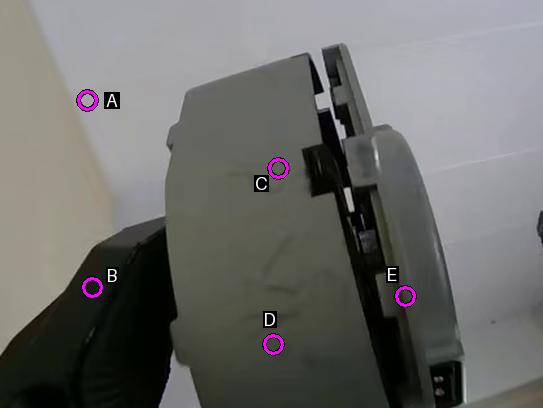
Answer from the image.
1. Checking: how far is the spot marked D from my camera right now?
around 7.2 centimetres
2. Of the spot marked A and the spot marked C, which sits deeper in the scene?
the spot marked A
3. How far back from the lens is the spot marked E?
around 6.8 centimetres
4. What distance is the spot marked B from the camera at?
around 7.0 centimetres
